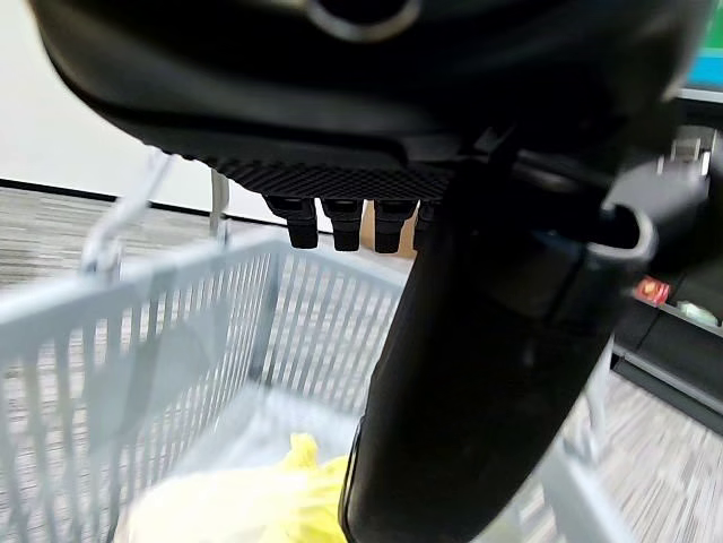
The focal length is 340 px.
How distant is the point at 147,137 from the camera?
60 millimetres

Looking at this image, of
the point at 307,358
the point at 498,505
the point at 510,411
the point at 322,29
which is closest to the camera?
the point at 322,29

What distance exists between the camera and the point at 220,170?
0.248 feet

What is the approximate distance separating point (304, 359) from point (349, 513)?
320mm

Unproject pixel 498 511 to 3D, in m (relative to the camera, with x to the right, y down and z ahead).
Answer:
(0.032, 0.060, 0.090)

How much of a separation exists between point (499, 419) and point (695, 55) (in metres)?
0.063

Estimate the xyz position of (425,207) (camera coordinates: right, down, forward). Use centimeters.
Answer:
(1.9, -3.1, 14.0)

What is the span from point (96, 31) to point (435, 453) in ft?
0.302

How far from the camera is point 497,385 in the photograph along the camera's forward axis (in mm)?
64

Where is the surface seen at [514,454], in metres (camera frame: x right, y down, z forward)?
(0.028, 0.035, 0.072)

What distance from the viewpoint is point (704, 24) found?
3.8 centimetres

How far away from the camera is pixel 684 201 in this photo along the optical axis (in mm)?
188

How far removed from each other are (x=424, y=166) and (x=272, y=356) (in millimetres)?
400

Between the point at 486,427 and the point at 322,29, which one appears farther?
the point at 486,427

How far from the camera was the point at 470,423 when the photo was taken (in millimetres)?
70

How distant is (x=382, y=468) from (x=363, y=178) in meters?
0.073

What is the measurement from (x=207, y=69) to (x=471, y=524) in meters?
0.117

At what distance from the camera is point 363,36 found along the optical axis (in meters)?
0.041

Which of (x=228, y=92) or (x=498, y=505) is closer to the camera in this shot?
(x=228, y=92)

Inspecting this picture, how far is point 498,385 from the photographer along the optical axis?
6.4cm

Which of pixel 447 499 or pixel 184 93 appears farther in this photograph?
pixel 447 499

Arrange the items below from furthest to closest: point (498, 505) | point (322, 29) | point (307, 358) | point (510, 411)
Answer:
point (307, 358) > point (498, 505) > point (510, 411) > point (322, 29)

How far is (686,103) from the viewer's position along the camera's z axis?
0.191 meters
